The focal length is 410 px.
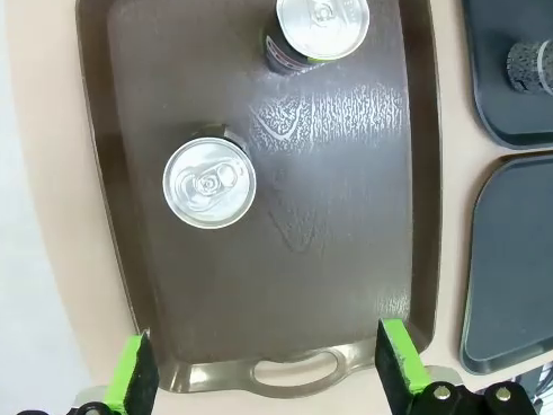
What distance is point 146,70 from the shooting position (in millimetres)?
307

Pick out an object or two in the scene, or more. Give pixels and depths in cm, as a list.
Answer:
- brown tray [348, 274]: 37.7 cm

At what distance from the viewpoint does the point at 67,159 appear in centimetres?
31.9

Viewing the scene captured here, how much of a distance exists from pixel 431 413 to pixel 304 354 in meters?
0.33

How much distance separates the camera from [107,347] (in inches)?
14.78

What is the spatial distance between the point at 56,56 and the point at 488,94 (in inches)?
15.34

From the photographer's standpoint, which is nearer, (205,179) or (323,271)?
(205,179)

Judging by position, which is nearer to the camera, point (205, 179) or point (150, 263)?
point (205, 179)

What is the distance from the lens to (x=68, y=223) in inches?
13.19

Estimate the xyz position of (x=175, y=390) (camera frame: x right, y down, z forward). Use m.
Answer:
(-0.101, 0.182, 0.369)

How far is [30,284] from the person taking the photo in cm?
34.8

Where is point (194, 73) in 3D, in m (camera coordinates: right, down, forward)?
(-0.066, -0.108, 0.312)

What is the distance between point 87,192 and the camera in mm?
329

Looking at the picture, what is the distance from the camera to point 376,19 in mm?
315

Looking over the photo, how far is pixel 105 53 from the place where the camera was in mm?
296

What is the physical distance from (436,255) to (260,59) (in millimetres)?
234

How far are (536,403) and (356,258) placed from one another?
27.76 inches
